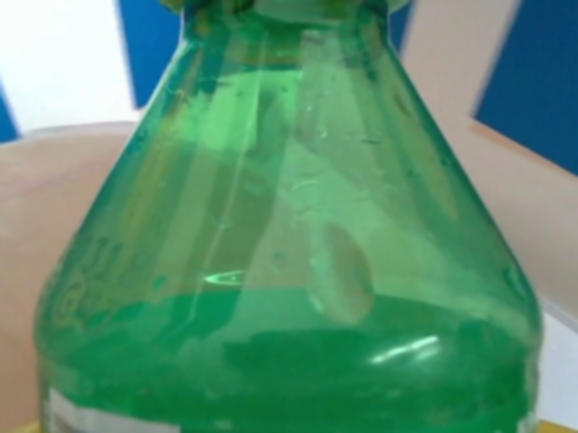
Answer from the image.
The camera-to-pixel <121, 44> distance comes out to 51.7 centimeters.
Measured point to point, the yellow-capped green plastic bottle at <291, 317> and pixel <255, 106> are 2.9 centimeters apart.
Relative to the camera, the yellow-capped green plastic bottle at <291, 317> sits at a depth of 5.5 centimeters.
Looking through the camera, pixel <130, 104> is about 56.6 centimeters away.
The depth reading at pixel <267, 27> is 7.4 centimeters.
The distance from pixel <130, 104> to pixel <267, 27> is 52.9 centimeters.
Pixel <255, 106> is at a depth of 6.9 centimeters.
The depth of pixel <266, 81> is 7.0 centimeters.
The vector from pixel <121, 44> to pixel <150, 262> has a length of 51.2 centimeters.
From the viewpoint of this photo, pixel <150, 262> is 6.0 centimeters away.
